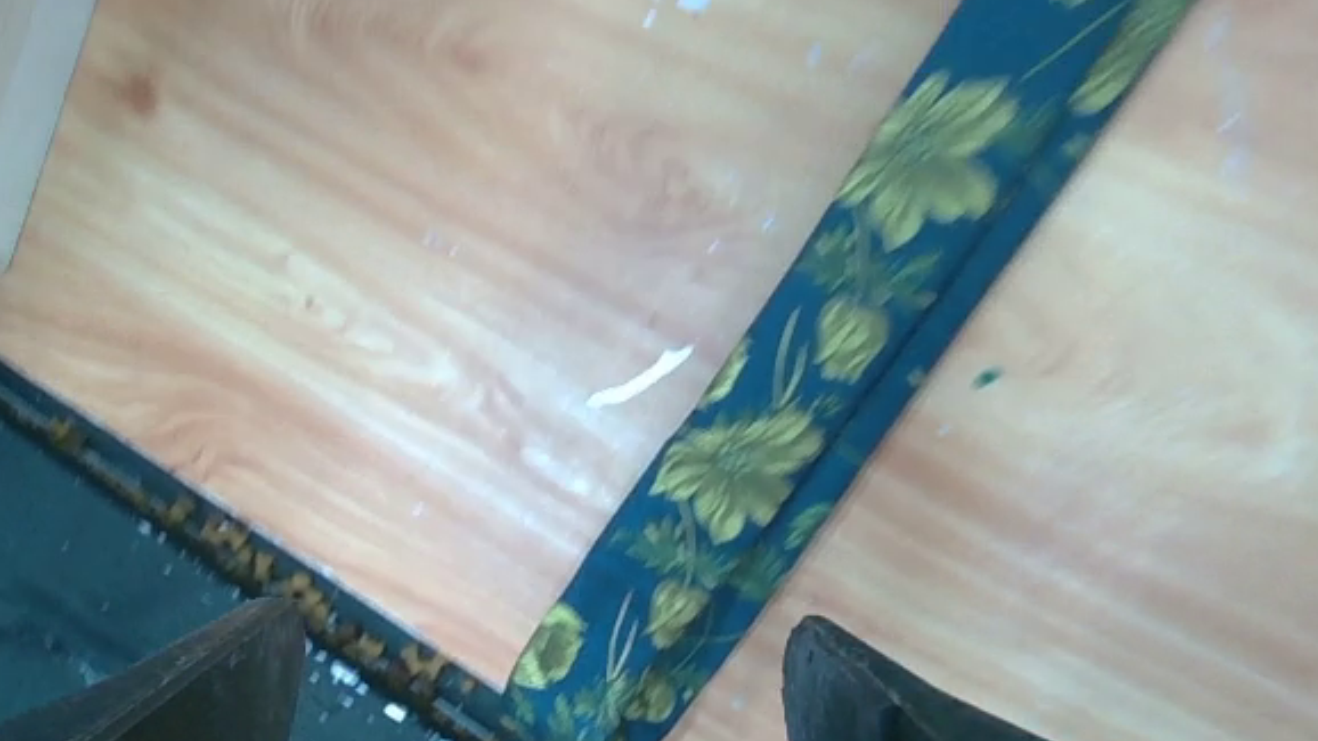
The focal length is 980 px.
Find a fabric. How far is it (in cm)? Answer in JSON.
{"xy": [1056, 33], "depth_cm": 23.2}
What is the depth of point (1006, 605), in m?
0.26
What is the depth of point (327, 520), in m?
0.34
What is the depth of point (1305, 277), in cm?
23.0
